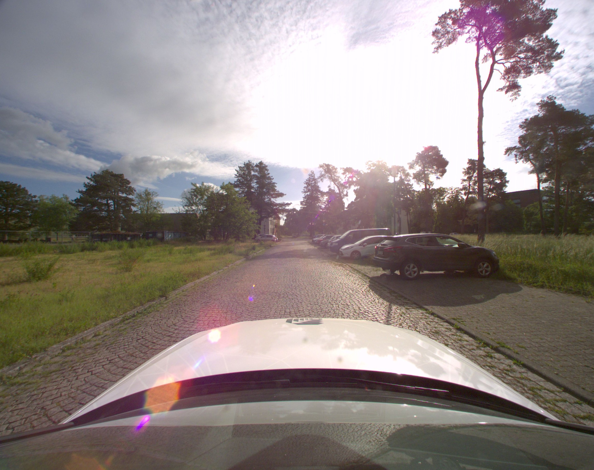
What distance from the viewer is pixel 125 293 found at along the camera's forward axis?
5.54m

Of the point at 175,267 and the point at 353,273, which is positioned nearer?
the point at 353,273

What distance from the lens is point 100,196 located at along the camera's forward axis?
5555 centimetres

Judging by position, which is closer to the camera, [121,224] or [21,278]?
[21,278]

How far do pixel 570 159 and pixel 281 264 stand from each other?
43285 mm

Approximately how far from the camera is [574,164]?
99.9ft

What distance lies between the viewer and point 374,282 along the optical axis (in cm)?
740

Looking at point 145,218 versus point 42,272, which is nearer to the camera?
point 42,272

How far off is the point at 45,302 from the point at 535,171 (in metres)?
56.3

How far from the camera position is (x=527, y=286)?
641 centimetres

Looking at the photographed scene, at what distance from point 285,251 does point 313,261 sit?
7.44 m

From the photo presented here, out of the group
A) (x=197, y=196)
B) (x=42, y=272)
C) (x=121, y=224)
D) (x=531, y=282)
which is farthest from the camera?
(x=121, y=224)

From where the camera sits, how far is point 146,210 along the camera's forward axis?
59314mm

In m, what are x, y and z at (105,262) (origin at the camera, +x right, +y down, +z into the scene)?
(-10.98, 1.59, 12.44)

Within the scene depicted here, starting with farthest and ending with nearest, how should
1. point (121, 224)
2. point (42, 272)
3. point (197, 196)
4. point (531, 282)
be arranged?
point (121, 224) → point (197, 196) → point (42, 272) → point (531, 282)

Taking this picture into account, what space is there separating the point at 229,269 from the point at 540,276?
36.6 feet

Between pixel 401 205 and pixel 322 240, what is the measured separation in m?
50.6

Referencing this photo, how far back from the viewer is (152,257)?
13.9 m

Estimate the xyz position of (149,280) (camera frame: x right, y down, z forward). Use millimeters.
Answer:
(-4373, 1339, 6410)

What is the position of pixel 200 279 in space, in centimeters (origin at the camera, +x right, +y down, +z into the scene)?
(-349, 158, 773)

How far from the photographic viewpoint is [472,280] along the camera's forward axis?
7343mm

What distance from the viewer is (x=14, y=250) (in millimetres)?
15182

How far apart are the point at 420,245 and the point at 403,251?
157 centimetres
